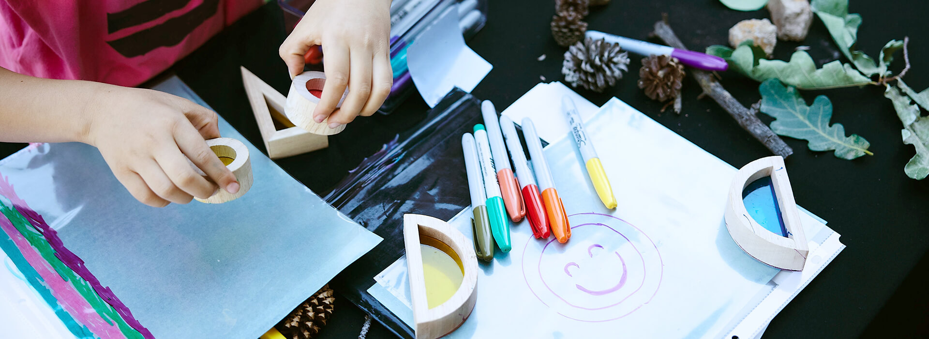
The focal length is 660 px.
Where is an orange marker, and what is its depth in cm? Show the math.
Pixel: (546, 185)
Edges: (525, 118), (565, 241)
Span in the image = √((565 − 525)² + (241 − 118)²) = 129 px
Physical span ≈ 10.8 cm
Distance = focal length × physical span / span in the image = 660 × 10.8 / 129 = 55.3 cm
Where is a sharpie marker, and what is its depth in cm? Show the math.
Pixel: (663, 51)
Edges: (585, 34), (728, 66)
Span in the image = √((728 − 585)² + (66 − 34)²) = 147 px
Physical span ≈ 14.9 cm
Distance = focal length × physical span / span in the image = 660 × 14.9 / 147 = 66.9 cm
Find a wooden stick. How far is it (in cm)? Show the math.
Pixel: (728, 100)
Edges: (656, 23), (786, 157)
Span in the image = √((786 − 656)² + (157 − 23)²) = 187 px
Physical span ≈ 18.0 cm
Distance = focal length × physical span / span in the image = 660 × 18.0 / 187 = 63.5 cm
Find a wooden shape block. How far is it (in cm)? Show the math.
Pixel: (756, 231)
Edges: (750, 162), (783, 269)
Span in the image = √((783 − 750)² + (269 − 162)²) = 112 px
Physical span ≈ 8.7 cm
Distance = focal length × physical span / span in the image = 660 × 8.7 / 112 = 51.3 cm
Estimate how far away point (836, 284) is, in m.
0.526
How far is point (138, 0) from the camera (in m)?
0.618
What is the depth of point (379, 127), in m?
0.635
